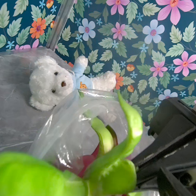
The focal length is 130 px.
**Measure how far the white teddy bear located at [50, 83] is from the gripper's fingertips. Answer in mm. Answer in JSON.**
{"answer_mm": 322}

